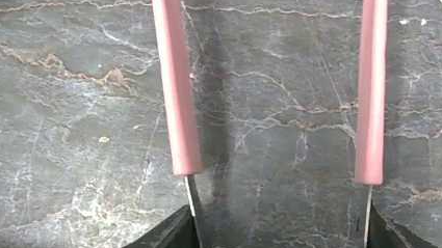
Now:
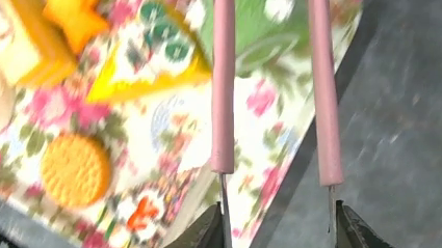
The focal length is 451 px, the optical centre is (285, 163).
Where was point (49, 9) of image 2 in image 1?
out of view
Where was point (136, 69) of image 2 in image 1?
out of view
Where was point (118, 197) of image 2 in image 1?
out of view
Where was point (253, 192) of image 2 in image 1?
out of view
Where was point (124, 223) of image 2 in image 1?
out of view
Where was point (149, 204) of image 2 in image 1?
out of view
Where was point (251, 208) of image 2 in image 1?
out of view
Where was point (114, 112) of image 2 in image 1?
out of view
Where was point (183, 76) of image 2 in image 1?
out of view
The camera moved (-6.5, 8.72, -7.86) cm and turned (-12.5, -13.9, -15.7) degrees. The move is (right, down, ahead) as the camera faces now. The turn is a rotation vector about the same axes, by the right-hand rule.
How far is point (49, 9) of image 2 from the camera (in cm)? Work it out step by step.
Match in image 1: out of view, so can't triangulate
Estimated depth ≈ 26.8 cm
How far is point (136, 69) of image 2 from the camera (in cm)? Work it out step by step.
Match in image 1: out of view, so can't triangulate
Estimated depth ≈ 23.3 cm
